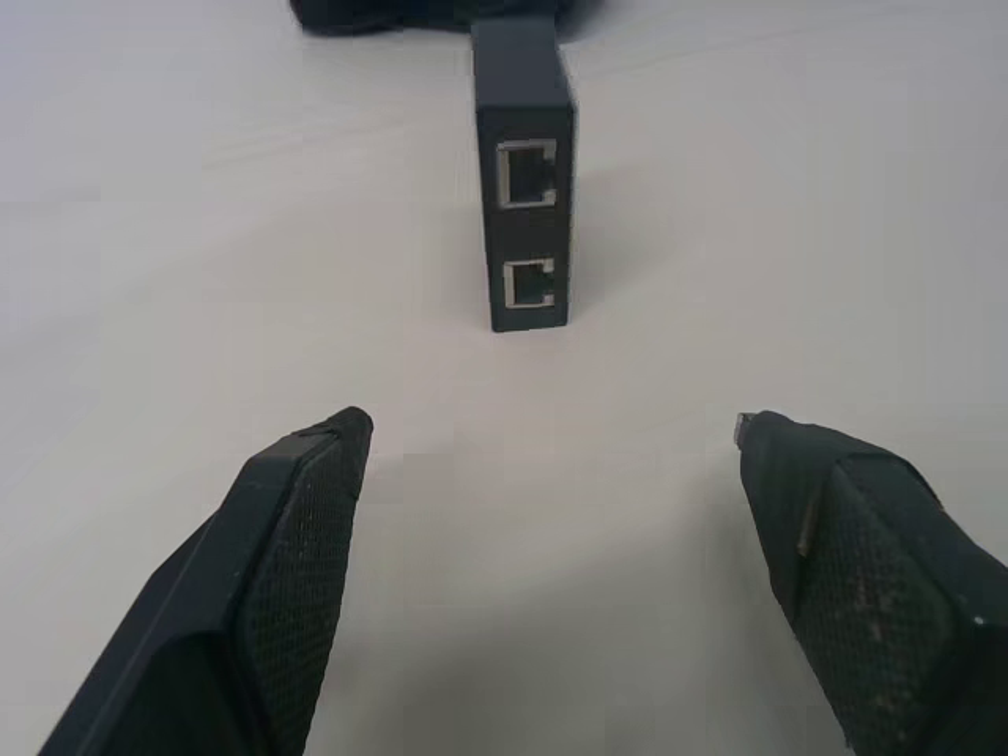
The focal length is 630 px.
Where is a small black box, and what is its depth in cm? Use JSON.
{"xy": [526, 111], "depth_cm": 12.2}
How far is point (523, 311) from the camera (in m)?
0.152
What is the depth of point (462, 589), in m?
0.105
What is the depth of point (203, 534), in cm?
6.4
